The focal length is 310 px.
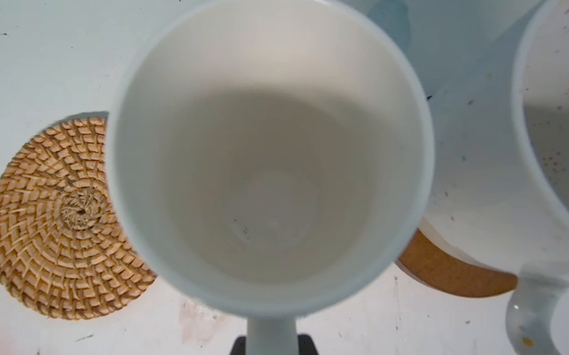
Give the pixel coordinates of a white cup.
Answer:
[269,152]

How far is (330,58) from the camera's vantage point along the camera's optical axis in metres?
0.096

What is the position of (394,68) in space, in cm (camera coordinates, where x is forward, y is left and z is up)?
(8.4, -2.9, 2.7)

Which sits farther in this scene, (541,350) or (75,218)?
(75,218)

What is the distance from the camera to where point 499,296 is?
0.186m

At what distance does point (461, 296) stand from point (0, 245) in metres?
0.256

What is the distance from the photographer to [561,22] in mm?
112

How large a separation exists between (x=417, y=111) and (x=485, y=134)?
0.104 feet

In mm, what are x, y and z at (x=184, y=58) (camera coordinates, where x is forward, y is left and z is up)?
(89, 29, 32)

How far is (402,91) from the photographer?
3.34 inches

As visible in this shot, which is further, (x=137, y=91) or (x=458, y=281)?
(x=458, y=281)

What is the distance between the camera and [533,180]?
85 millimetres

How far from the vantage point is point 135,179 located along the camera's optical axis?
0.079 metres

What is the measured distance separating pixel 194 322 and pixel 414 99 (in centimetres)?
15.4

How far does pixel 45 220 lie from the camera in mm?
173

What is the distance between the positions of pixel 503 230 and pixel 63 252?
206mm

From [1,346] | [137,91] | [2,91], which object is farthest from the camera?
[2,91]

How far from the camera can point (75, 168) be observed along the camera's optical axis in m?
0.178
